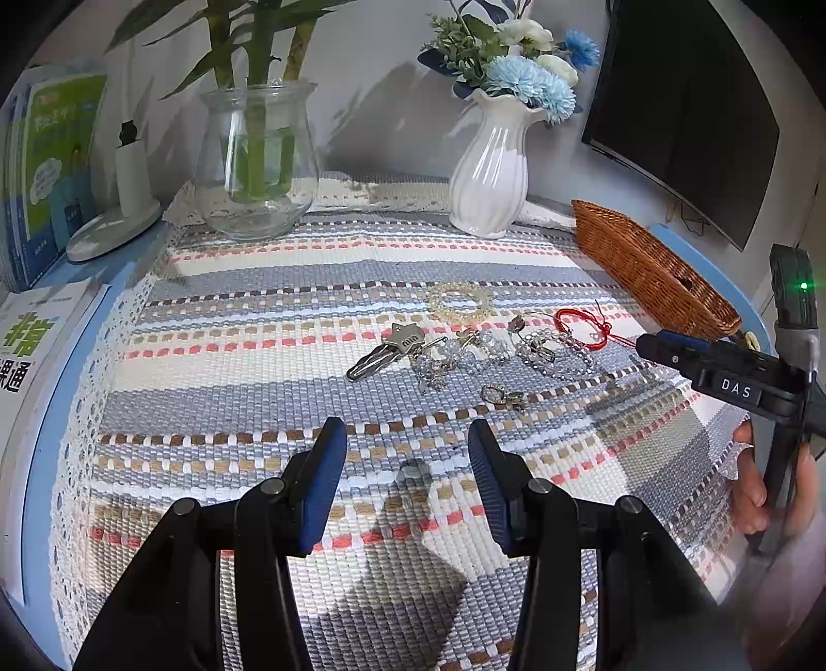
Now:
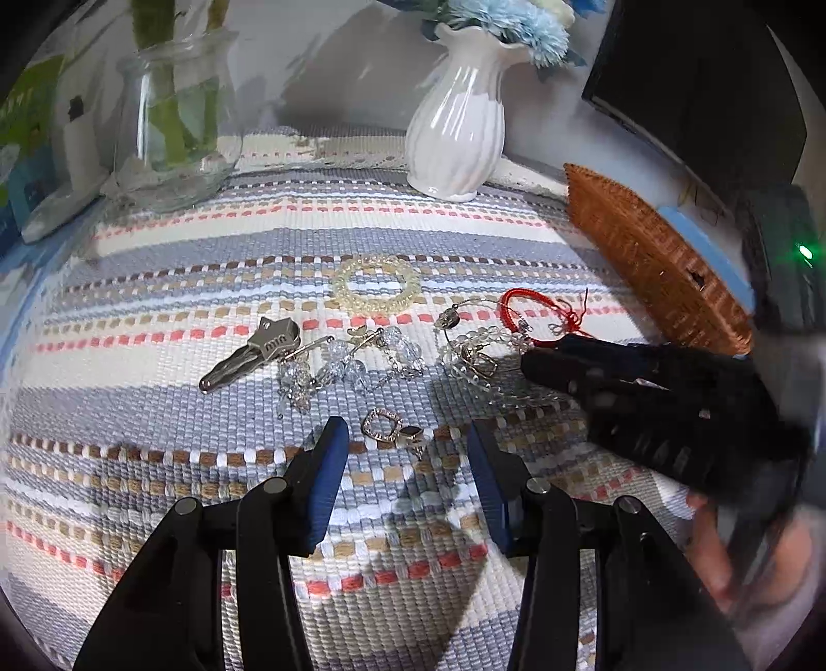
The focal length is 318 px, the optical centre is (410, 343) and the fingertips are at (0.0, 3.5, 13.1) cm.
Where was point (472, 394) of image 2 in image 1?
[543, 374]
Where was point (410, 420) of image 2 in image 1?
[511, 390]
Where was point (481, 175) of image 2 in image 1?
[512, 216]
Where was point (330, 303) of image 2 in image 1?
[431, 316]
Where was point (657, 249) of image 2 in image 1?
[652, 263]
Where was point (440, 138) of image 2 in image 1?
[481, 187]
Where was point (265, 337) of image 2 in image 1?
[400, 337]
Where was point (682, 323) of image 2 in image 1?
[679, 319]
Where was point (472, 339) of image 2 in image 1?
[536, 338]
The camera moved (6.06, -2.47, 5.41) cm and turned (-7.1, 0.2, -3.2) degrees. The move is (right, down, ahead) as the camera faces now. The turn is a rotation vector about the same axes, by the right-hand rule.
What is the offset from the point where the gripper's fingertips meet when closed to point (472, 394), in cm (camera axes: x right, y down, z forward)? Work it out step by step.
In image 1: (543, 374)
Lens distortion: too large to triangulate
Estimated depth: about 15.3 cm
Right of the camera = (x - centre x) * depth / focal length = (472 - 410) * 15.3 / 318 = 3.0 cm
Down from the camera = (y - centre y) * depth / focal length = (394 - 343) * 15.3 / 318 = 2.5 cm
Offset = (right, down, depth) - fingertips = (3.0, 2.5, 15.3) - (0.0, 3.5, 13.1) = (3.0, -1.0, 2.2) cm
Between the fingers? no
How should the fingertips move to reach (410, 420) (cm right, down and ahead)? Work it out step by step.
In image 1: (511, 390)
Lens distortion: small
With the camera's turn undone = (511, 390) rotated by (7.1, -0.2, 3.2) degrees = (507, 356)
Parallax in x = 507 - 410 = 97 px
Pixels from centre = 507 - 410 = 97 px
Depth = (focal length * move right - pixels from centre * move ahead) / parallax = (318 * 6.06 - 97 * 5.41) / 97 = (1927.08 - 524.77) / 97 = 1402.31 / 97 = 14.5 cm
Right of the camera = (x - centre x) * depth / focal length = (410 - 410) * 14.5 / 318 = 0.0 cm
Down from the camera = (y - centre y) * depth / focal length = (420 - 343) * 14.5 / 318 = 3.5 cm
Offset = (right, down, depth) - fingertips = (0.0, 3.5, 14.5) - (0.0, 3.5, 13.1) = (0.0, 0.0, 1.4) cm
Between the fingers? maybe
